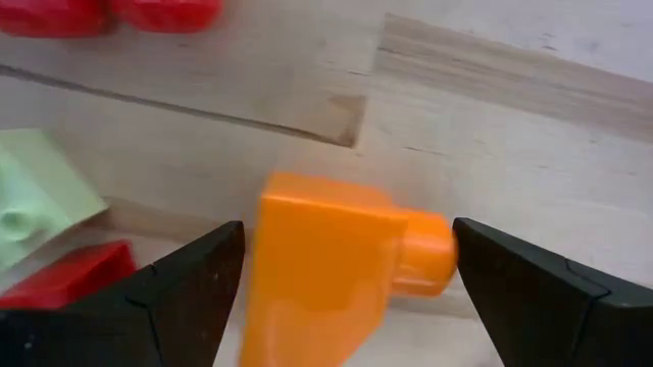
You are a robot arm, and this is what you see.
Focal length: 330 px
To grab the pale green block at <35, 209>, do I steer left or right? Left
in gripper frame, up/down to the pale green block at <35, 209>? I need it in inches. Up by 0.7 inches
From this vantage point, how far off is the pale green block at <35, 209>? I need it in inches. 3.4 inches
